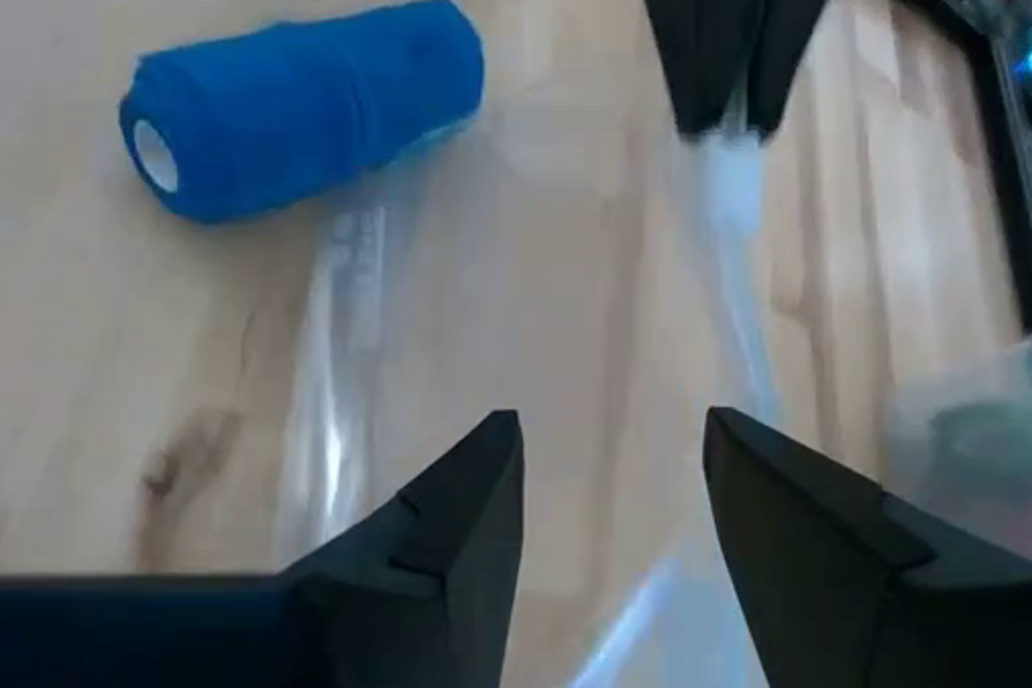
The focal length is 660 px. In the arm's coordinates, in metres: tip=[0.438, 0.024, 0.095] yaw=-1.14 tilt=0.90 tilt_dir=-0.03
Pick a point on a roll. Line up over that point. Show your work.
Roll: pixel (263, 112)
Where the gripper would land: (410, 519)
Offset right in the picture ≈ -0.063 m
Offset up in the picture ≈ 0.088 m
Picture right, in the arm's axes = (cos(yaw), sin(yaw)) = (cos(-1.14), sin(-1.14)) = (0.418, -0.909)
Picture up, in the arm's axes = (-sin(yaw), cos(yaw)) = (0.909, 0.418)
Move = offset right * picture right + offset up * picture up = -0.063 * (0.418, -0.909) + 0.088 * (0.909, 0.418) = (0.054, 0.094) m
New position = tip + move = (0.438, 0.024) + (0.054, 0.094) = (0.492, 0.118) m
Distance to move = sqrt(0.054^2 + 0.094^2) = 0.108 m
Lined up before the move (within 0.02 m)? 0.108 >= 0.02, so no
